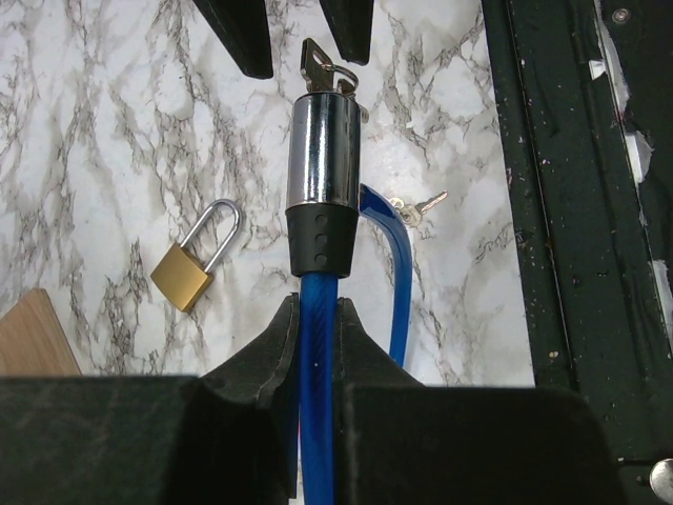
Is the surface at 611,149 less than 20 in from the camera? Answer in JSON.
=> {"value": true}
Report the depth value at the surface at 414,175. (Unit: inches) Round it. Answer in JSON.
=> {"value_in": 14}
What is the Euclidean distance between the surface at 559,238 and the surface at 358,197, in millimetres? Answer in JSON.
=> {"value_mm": 243}
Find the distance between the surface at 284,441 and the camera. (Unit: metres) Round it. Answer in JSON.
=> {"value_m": 0.09}
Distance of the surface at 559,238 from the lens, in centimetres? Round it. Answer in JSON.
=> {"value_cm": 31}
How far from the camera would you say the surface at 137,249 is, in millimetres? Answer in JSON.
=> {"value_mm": 445}
